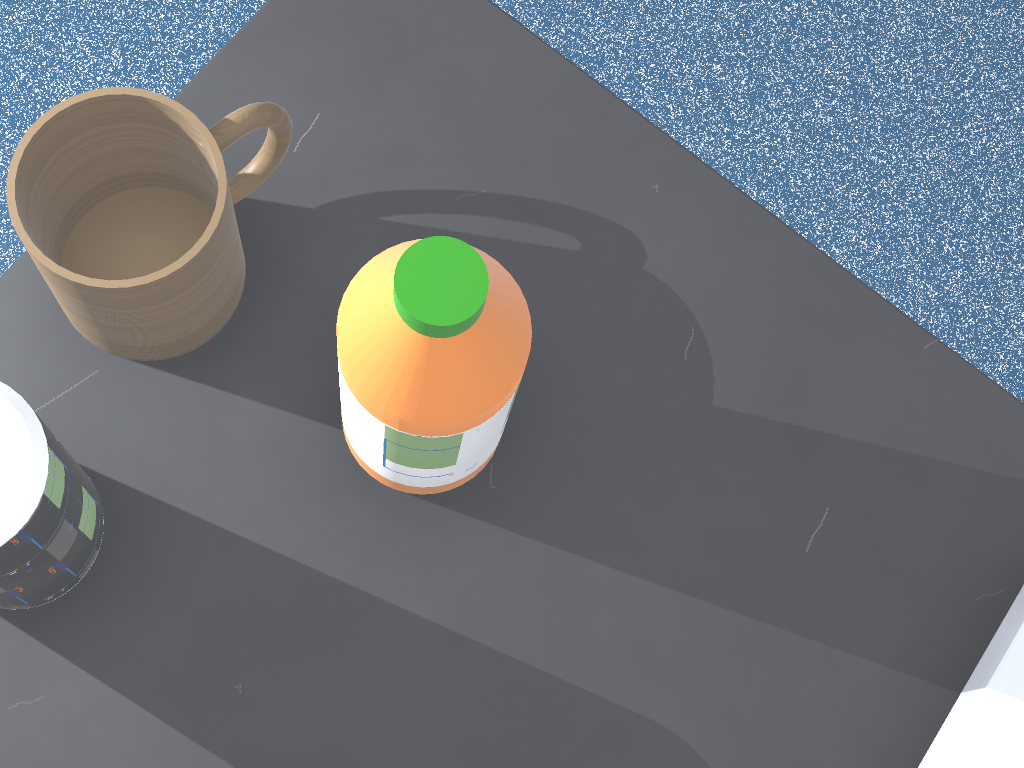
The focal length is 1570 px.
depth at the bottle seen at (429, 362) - 51.5 cm
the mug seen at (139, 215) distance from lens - 66.7 cm
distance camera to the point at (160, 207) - 66.9 cm
